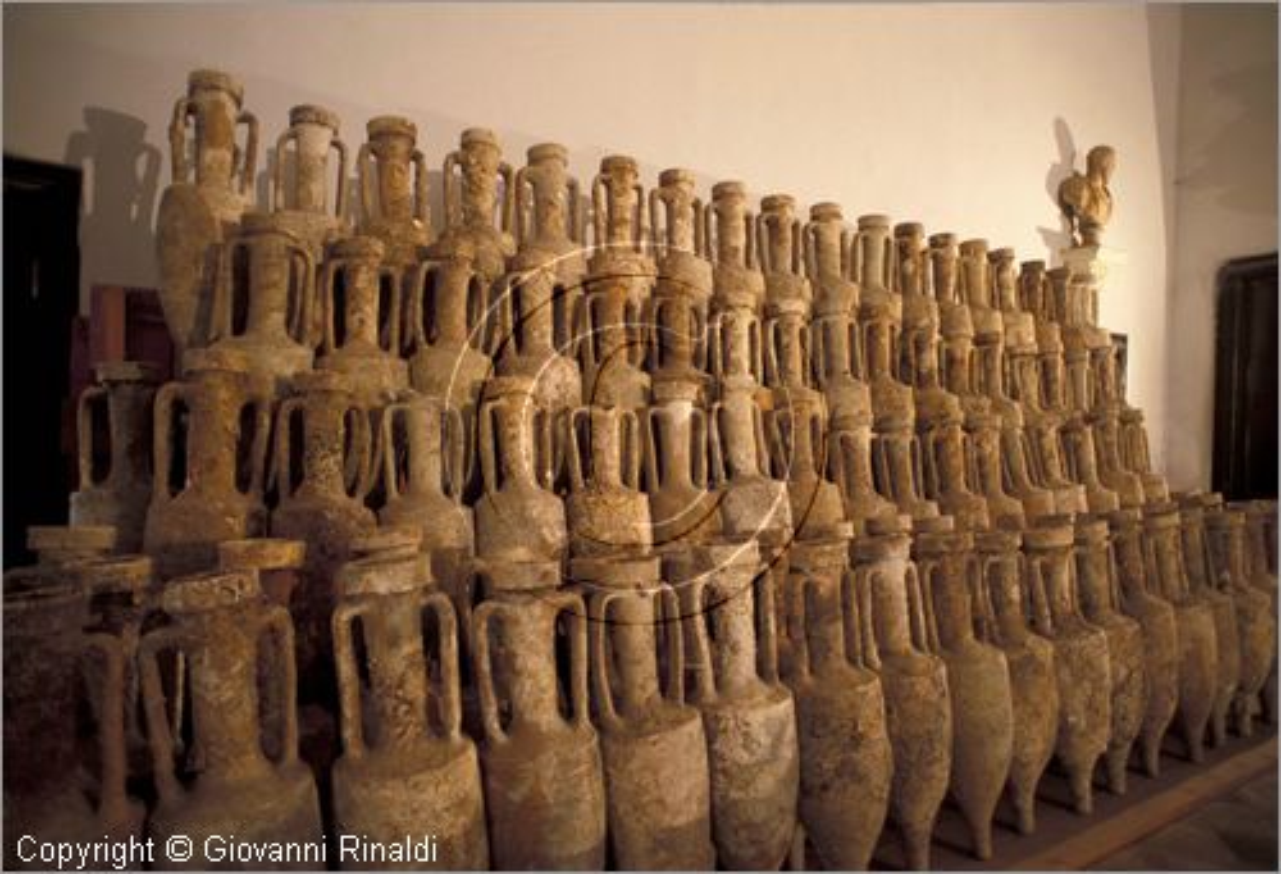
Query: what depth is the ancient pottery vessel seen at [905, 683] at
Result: 2.80 meters
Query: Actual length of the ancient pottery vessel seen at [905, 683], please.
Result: 1.03 meters
